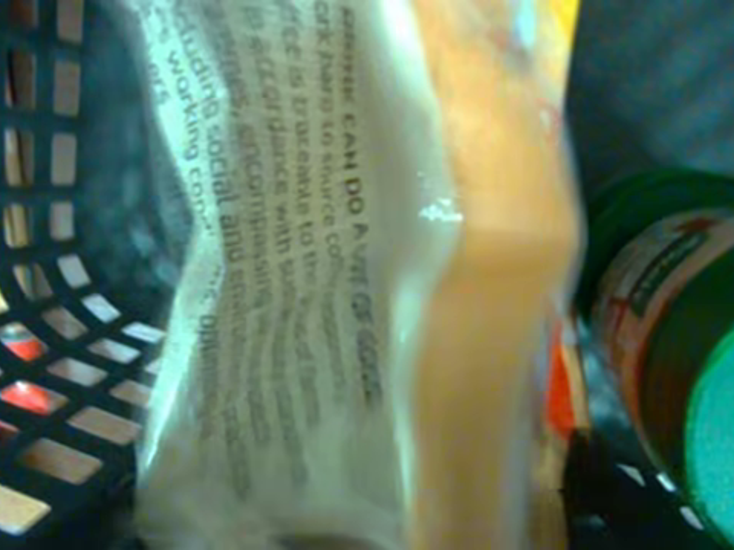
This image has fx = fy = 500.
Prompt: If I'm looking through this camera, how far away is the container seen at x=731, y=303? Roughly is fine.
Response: 3in

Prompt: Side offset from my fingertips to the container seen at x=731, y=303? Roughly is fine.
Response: Right: 2in

